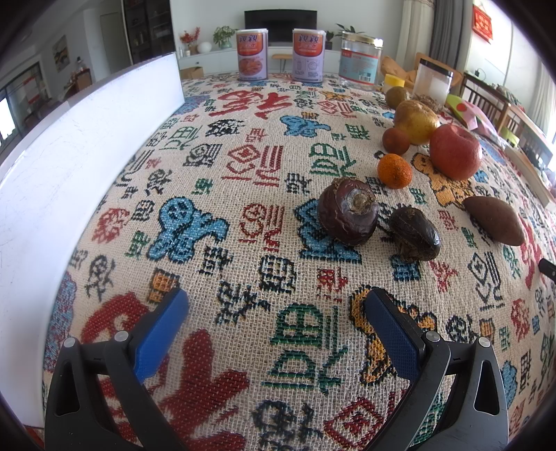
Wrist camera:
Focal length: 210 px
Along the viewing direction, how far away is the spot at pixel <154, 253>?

13.0 cm

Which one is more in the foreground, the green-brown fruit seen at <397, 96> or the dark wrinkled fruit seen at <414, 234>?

The dark wrinkled fruit

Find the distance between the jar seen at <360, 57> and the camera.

29.6 cm

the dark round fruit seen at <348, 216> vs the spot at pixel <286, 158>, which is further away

The spot at pixel <286, 158>

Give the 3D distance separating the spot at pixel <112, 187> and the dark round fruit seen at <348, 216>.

22.5 cm

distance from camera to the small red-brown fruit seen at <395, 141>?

18.6 cm

